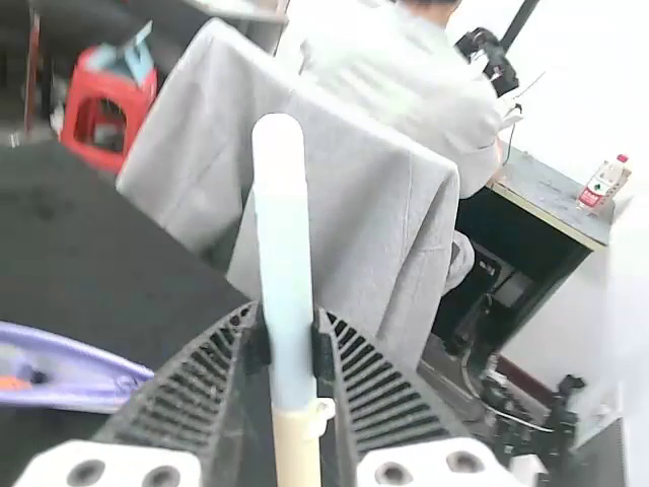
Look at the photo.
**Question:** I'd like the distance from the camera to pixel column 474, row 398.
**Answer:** ~158.3 cm

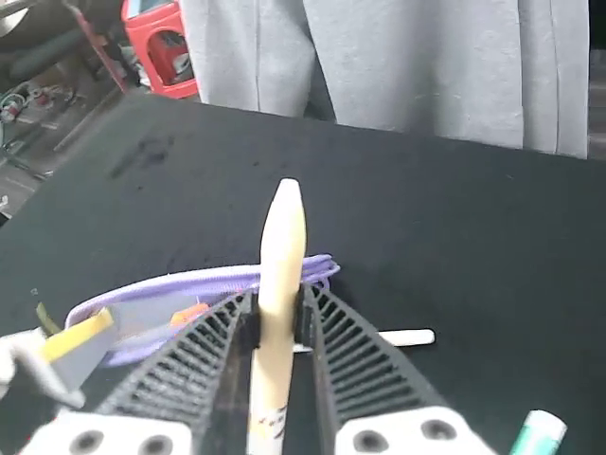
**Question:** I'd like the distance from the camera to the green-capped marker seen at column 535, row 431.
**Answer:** ~30.0 cm

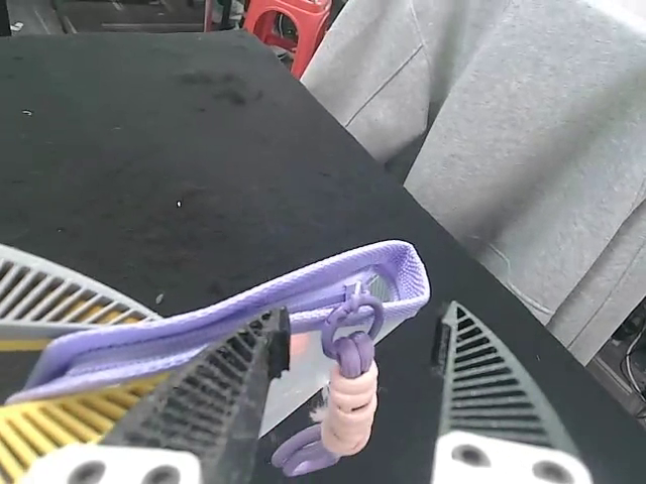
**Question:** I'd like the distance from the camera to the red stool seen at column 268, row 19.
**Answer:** ~137.1 cm

